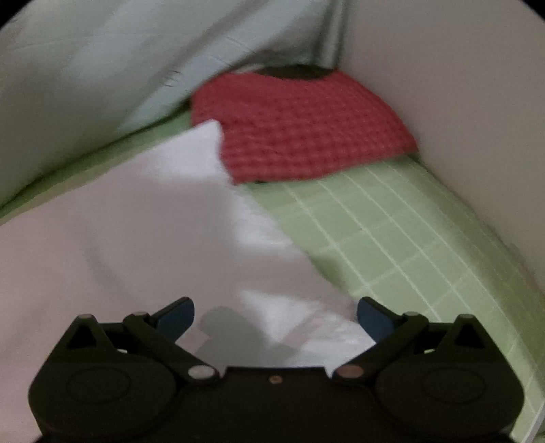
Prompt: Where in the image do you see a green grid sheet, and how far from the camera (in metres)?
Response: (392,239), 0.230 metres

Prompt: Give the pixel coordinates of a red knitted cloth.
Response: (307,136)

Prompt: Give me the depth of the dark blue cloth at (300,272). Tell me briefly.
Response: I can't find the dark blue cloth in this picture.

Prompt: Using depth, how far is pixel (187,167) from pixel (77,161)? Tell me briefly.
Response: The estimated distance from pixel (77,161) to pixel (187,167) is 0.236 metres.

